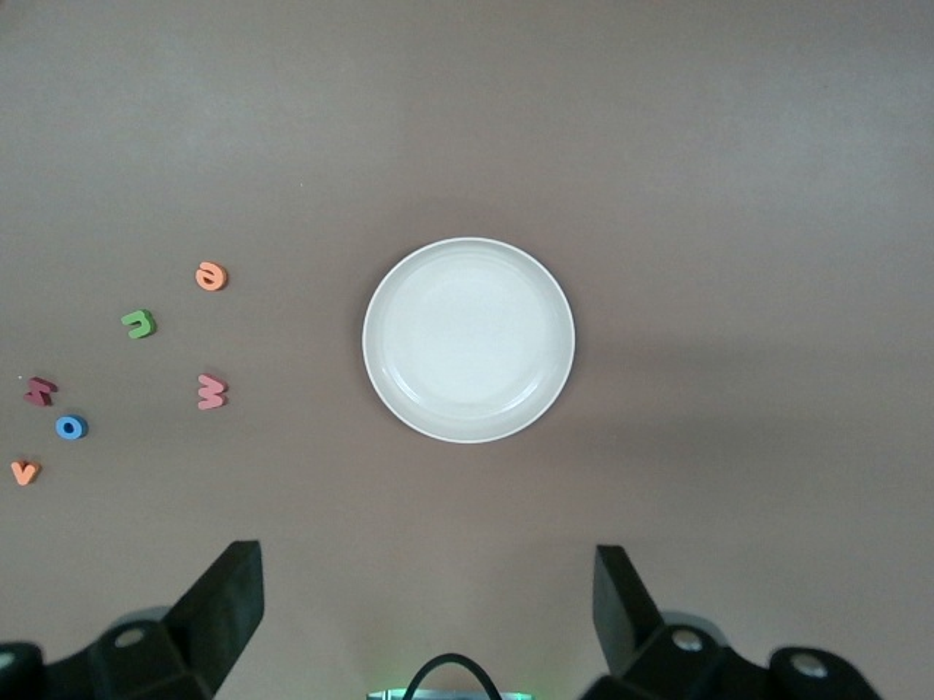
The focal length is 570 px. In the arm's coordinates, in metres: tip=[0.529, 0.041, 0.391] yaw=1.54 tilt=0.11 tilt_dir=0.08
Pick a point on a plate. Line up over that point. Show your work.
Plate: at (469, 327)
Going straight down, the gripper lands at: (450, 325)
Offset right in the image ≈ 0.018 m
Offset up in the image ≈ -0.002 m
Image right, in the arm's axes = (cos(yaw), sin(yaw)) = (cos(1.54), sin(1.54)) = (0.031, 1.000)
Image up, in the arm's axes = (-sin(yaw), cos(yaw)) = (-1.000, 0.031)
Move = offset right × image right + offset up × image up = 0.018 × (0.031, 1.000) + (-0.002) × (-1.000, 0.031) = (0.003, 0.018) m
Goal = tip + move = (0.529, 0.041) + (0.003, 0.018) = (0.532, 0.059) m
Distance to move = √(0.003² + 0.018²) = 0.018 m
Lined up to begin with (within 0.02 m)? 0.018 < 0.02, so yes
